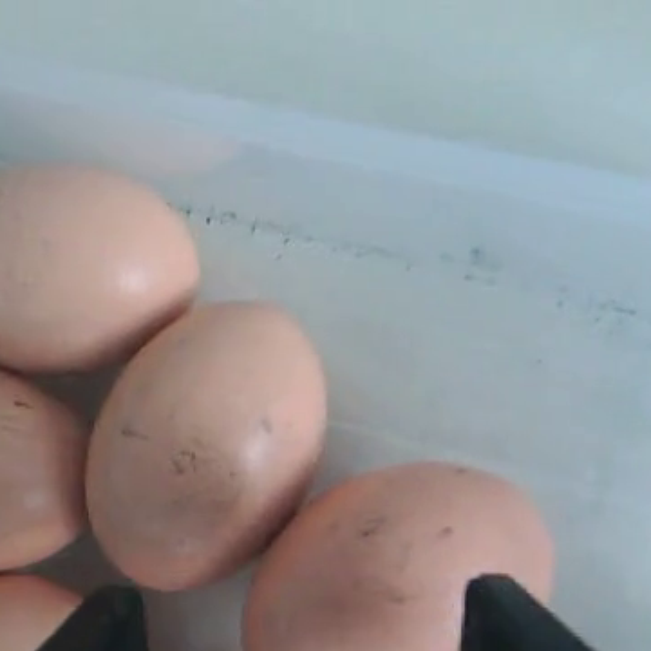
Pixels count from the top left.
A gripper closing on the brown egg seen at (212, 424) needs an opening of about 5.4 cm.
